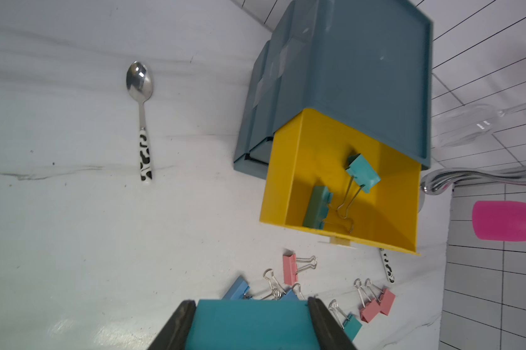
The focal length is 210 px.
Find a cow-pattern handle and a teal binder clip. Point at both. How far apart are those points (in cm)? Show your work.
Cow-pattern handle: pixel (145, 155), depth ≈ 32.5 cm
Teal binder clip: pixel (352, 326), depth ≈ 44.3 cm
Gap across the image ≈ 49.3 cm
Depth gap = 44.3 - 32.5 = 11.8 cm
Distance = √(gap across the image² + depth gap²) = √(49.3² + 11.8²) = 50.7 cm
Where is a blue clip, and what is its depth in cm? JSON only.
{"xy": [239, 288], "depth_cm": 35.9}
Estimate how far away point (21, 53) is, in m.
0.29
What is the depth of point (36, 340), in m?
0.27
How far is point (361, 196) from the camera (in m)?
0.30
